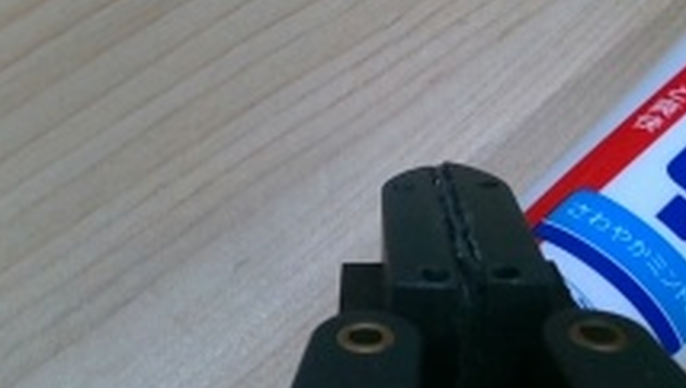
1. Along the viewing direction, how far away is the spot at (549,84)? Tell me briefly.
Estimated at 0.165 m.
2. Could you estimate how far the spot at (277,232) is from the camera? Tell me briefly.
0.150 m from the camera.
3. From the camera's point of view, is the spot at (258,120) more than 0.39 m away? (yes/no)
no
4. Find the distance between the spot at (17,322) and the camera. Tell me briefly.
Roughly 0.142 m.
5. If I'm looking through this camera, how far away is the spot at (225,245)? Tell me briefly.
Close to 0.149 m.
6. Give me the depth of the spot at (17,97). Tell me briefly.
I'd say 0.161 m.
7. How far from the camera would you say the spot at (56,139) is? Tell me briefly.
Around 0.157 m.
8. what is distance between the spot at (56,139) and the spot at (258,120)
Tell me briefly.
Estimated: 0.045 m.
